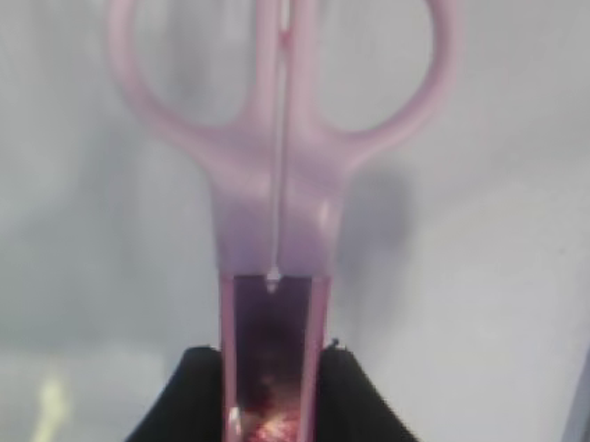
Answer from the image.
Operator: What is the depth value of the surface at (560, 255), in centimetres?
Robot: 15.8
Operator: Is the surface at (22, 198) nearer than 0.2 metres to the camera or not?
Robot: yes
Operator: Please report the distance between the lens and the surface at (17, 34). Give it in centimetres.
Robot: 14.2
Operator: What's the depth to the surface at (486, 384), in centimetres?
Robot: 16.5
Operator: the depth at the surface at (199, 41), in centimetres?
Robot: 14.4
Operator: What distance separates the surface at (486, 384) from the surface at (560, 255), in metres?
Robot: 0.035
